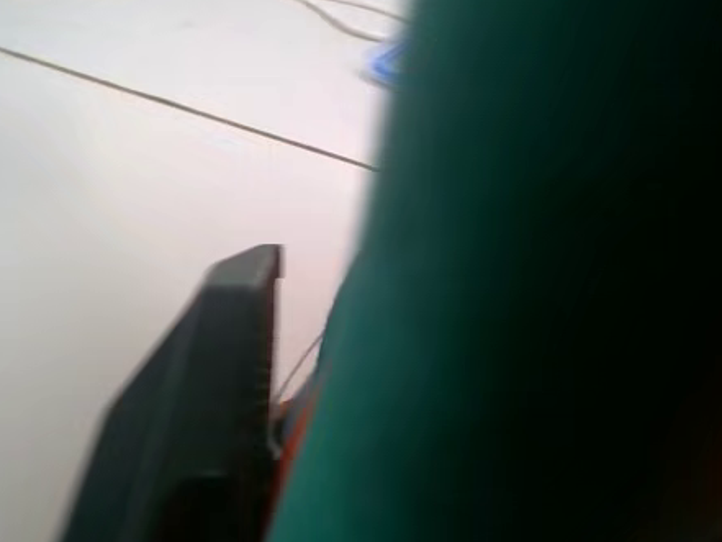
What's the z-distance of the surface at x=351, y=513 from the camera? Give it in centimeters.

6.3 centimeters

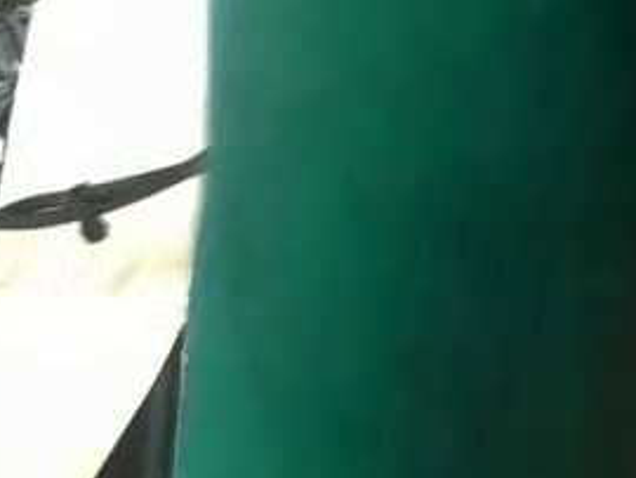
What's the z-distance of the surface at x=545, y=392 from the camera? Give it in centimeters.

6.6 centimeters

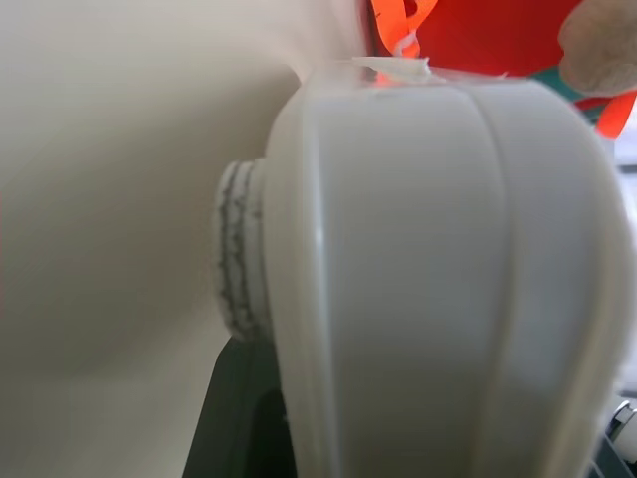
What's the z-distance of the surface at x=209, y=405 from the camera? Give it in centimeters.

6.5 centimeters

